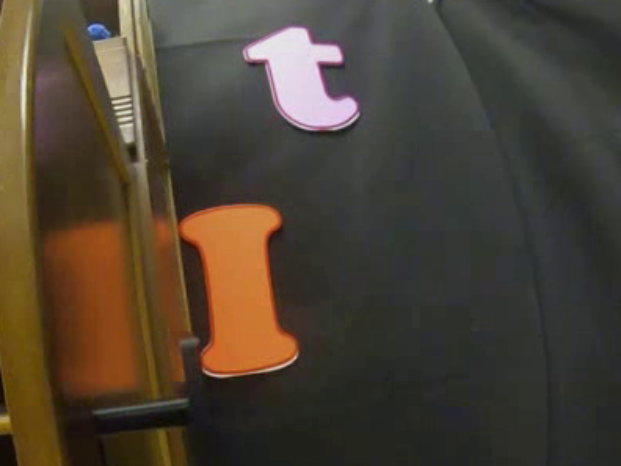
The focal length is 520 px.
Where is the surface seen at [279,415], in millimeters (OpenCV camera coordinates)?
(-50, 367, 842)

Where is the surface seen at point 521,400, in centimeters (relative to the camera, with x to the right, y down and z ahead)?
(42.6, 34.0, 87.5)

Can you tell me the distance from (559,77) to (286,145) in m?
0.59

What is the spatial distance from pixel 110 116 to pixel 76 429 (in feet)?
0.93

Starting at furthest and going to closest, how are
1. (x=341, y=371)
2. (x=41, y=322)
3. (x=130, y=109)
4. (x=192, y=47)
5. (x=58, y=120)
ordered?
(x=192, y=47) > (x=341, y=371) > (x=130, y=109) > (x=58, y=120) > (x=41, y=322)

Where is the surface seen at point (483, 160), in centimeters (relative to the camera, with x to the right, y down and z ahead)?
(36.9, -19.0, 103.0)

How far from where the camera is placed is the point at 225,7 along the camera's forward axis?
43.09 inches

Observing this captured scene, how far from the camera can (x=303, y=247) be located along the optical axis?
934 millimetres

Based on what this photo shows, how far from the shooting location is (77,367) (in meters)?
0.19

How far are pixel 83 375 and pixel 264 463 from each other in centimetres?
73.4

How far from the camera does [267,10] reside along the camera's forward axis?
110.4 centimetres

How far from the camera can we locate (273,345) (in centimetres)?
87.8

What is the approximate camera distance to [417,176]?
1.00 m

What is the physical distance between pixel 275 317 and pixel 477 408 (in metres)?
0.44

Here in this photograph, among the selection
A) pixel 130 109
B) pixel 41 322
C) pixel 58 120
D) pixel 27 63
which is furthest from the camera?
pixel 130 109

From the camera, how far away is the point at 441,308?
92.3 cm

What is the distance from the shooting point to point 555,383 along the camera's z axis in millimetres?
845

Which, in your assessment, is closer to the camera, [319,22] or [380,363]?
[380,363]

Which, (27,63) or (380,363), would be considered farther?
(380,363)

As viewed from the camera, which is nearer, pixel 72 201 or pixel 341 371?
pixel 72 201

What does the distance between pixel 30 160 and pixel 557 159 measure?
0.95 metres

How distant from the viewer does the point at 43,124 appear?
20.0 cm

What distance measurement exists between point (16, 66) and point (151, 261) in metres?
0.25
